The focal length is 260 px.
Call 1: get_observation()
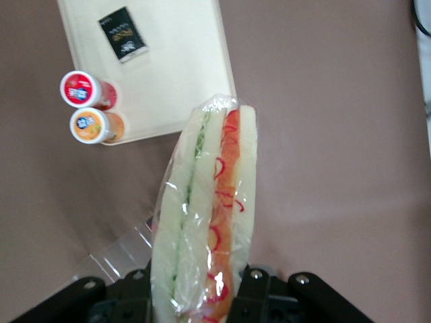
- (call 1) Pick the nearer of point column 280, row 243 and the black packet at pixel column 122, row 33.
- the black packet at pixel column 122, row 33
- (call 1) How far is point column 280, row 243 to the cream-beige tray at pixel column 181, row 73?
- about 36.1 centimetres
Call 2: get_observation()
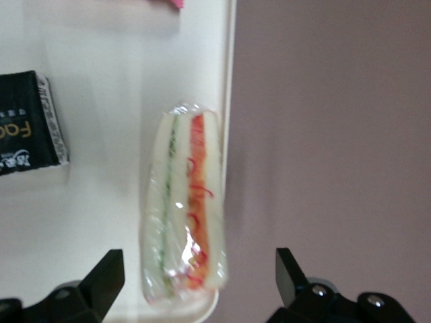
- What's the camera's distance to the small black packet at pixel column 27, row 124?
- about 18.7 centimetres
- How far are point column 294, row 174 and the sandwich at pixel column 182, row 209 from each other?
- about 13.1 centimetres
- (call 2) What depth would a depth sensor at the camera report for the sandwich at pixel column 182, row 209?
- about 17.2 centimetres
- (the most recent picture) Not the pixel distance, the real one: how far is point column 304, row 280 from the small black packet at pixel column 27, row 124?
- about 20.7 centimetres
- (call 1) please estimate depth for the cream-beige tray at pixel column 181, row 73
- about 45.7 centimetres
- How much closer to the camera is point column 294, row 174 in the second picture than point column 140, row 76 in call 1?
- 20.3 centimetres
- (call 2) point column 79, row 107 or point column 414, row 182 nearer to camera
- point column 79, row 107
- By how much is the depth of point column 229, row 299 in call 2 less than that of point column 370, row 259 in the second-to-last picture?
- 23.3 centimetres
